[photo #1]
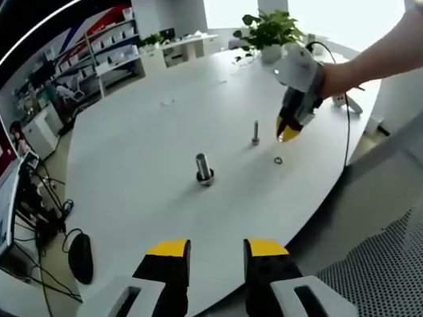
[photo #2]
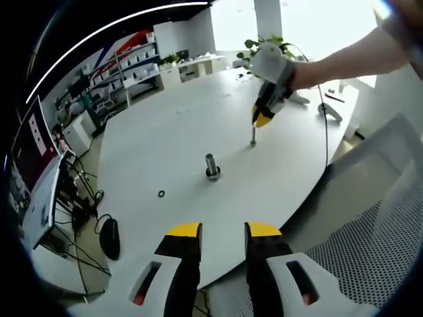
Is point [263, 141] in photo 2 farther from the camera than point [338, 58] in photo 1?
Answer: nope
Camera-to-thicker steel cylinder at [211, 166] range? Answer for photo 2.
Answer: 30.1 cm
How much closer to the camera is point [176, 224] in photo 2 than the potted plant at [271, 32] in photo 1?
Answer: 42.8 cm
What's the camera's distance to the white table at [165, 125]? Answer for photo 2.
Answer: 54.1 cm
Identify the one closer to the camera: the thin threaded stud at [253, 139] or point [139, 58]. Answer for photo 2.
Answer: the thin threaded stud at [253, 139]
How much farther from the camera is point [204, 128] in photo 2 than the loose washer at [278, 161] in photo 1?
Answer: 14.1 cm
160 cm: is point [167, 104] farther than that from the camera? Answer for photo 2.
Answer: nope
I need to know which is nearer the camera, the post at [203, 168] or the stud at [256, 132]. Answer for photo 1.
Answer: the post
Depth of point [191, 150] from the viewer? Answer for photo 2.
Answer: 40.9 cm
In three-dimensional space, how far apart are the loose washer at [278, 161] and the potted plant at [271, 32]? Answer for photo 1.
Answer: 79.8 cm
